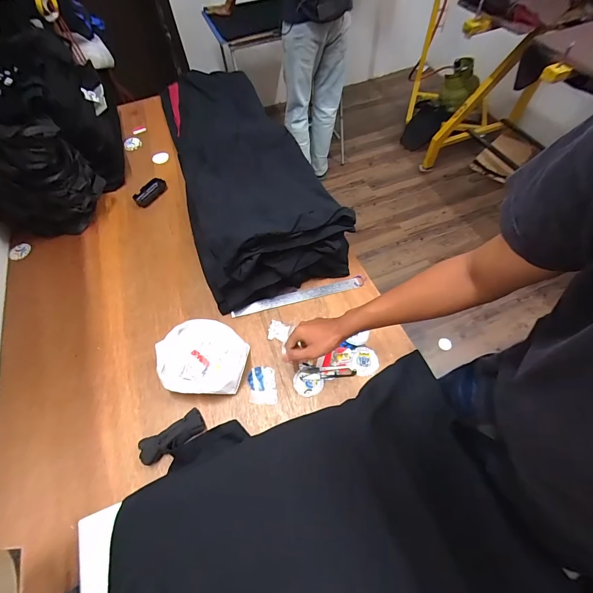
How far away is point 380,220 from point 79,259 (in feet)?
5.270

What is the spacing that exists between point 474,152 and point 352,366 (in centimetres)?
224.3

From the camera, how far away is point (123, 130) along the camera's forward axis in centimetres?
118.1

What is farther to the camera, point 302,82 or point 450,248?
point 450,248

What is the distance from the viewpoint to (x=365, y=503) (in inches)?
22.93

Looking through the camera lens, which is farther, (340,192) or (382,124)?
(382,124)

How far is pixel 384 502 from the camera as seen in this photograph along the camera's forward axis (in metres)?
0.584

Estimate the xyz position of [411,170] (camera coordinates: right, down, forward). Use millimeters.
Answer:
(828, -911, 2267)

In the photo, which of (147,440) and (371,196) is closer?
(147,440)

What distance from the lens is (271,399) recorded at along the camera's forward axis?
668mm

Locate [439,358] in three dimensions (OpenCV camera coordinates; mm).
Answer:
(679, 293, 1490)

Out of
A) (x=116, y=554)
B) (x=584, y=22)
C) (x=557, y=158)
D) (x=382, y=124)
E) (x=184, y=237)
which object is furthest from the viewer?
(x=382, y=124)

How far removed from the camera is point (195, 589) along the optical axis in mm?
466

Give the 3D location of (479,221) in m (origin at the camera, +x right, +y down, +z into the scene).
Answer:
(1.124, -0.460, 1.929)

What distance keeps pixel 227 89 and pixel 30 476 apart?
50.17 inches

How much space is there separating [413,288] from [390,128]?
7.796ft

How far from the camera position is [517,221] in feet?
1.013

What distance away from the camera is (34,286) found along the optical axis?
0.846m

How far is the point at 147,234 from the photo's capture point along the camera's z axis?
0.911 meters

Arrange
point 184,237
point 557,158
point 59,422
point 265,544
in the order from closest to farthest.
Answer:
point 557,158
point 265,544
point 59,422
point 184,237

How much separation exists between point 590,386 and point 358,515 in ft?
1.505

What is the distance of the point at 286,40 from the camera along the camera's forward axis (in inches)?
55.37

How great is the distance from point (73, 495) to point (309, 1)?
177.2 centimetres
